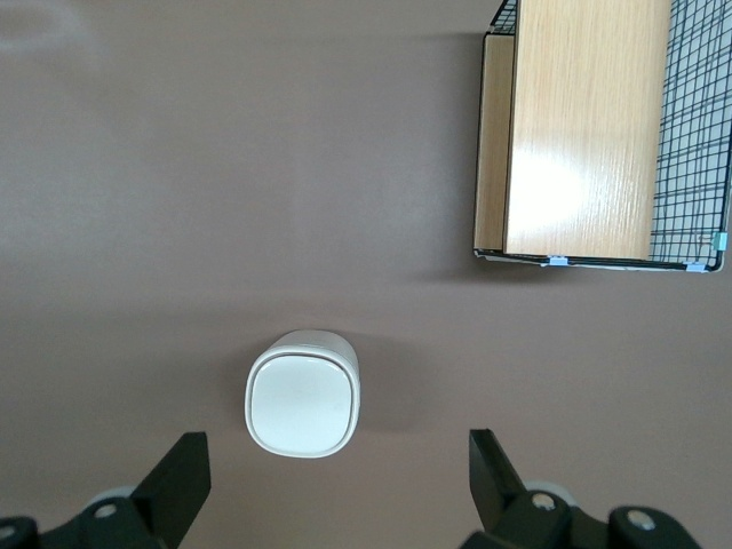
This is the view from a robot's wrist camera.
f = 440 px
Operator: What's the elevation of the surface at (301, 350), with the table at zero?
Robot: It's 13.0 centimetres up.
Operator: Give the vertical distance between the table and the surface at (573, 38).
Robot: Its height is 13.8 centimetres.
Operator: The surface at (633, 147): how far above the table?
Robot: Its height is 14.0 centimetres.
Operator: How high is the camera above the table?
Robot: It's 63.9 centimetres up.
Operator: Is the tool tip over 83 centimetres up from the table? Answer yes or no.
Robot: no
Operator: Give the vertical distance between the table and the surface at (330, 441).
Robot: Its height is 13.7 centimetres.
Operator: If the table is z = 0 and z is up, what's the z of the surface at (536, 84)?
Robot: Its height is 13.9 centimetres.
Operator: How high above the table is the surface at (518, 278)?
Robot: It's 0.0 centimetres up.
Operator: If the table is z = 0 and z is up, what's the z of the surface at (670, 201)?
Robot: It's 16.5 centimetres up.
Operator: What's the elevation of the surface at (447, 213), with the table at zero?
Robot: It's 0.0 centimetres up.
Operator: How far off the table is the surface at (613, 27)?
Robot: Its height is 13.7 centimetres.
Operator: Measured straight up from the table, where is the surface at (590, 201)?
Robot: It's 14.2 centimetres up.
